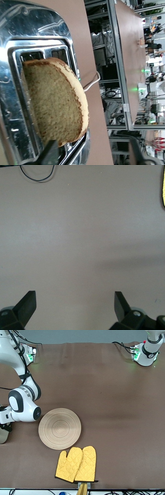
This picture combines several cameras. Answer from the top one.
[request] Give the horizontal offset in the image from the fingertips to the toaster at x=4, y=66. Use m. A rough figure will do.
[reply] Around 0.08 meters left.
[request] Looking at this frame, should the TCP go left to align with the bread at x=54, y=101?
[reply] Yes
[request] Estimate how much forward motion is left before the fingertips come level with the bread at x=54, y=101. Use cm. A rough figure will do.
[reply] Approx. 2 centimeters.
